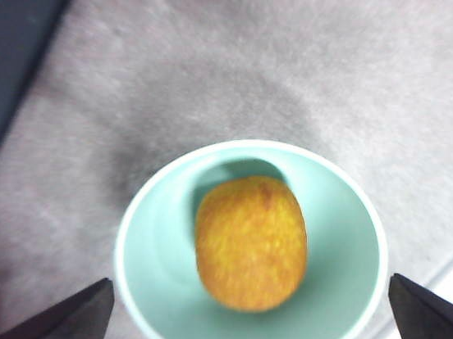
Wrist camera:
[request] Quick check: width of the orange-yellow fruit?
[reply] 5.6 centimetres
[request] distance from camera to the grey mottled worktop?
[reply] 19.8 centimetres
